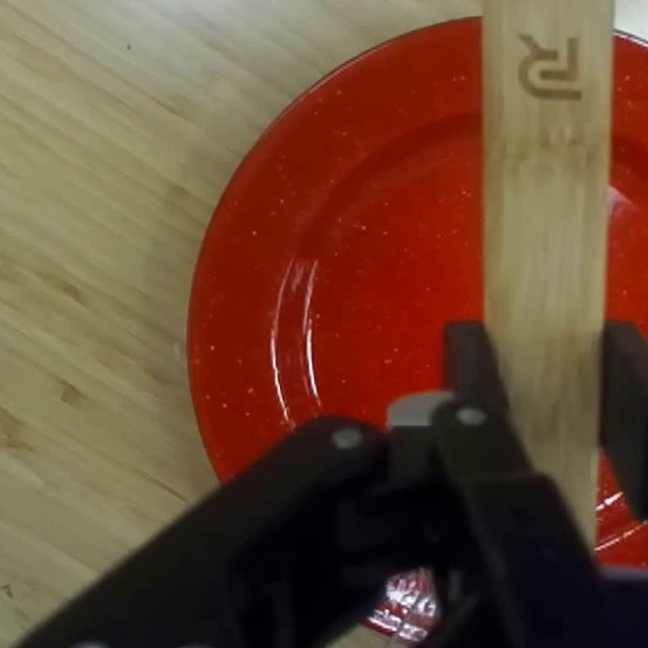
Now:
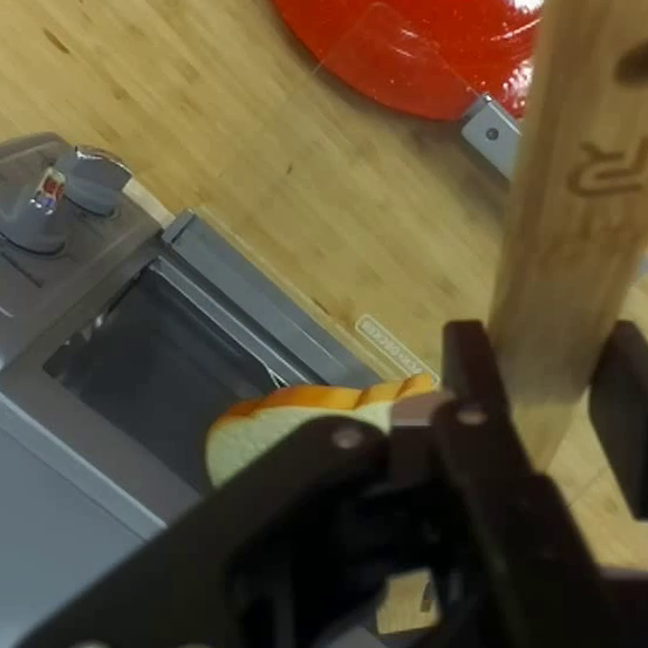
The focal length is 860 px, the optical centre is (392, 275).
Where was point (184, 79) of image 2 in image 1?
out of view
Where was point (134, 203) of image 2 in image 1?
out of view
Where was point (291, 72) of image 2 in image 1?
hidden
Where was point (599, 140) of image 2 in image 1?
moved
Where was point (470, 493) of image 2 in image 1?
on the gripper
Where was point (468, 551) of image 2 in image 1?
on the gripper
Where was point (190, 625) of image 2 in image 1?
on the gripper
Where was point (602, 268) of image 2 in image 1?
moved
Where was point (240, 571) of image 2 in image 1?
on the gripper
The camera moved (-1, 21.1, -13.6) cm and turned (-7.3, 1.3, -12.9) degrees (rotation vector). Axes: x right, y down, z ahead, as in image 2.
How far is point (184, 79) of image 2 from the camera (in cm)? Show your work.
Same point in image 1: out of view, so can't triangulate
Estimated depth ≈ 52.3 cm
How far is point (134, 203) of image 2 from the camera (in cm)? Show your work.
Same point in image 1: out of view, so can't triangulate
Estimated depth ≈ 45.7 cm
